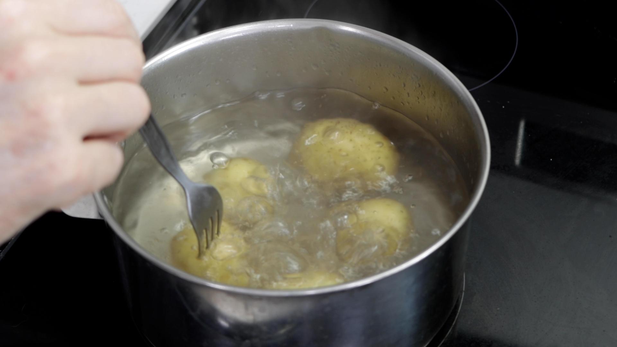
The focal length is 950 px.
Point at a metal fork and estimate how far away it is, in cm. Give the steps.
Location: (193, 191)
Opposite edges: (147, 121), (216, 234)
Apparent size = √((216 − 147)² + (234 − 121)²) = 132 px
Physical size ≈ 7.1 cm
Depth = focal length × physical size / apparent size = 950 × 7.1 / 132 = 51.1 cm
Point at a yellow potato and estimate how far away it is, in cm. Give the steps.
Location: (344, 151)
Opposite edges: (293, 144), (397, 160)
Apparent size = √((397 − 293)² + (160 − 144)²) = 105 px
Physical size ≈ 6.6 cm
Depth = focal length × physical size / apparent size = 950 × 6.6 / 105 = 59.7 cm
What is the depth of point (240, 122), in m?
0.639
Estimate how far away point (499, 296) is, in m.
0.541
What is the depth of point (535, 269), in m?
0.552
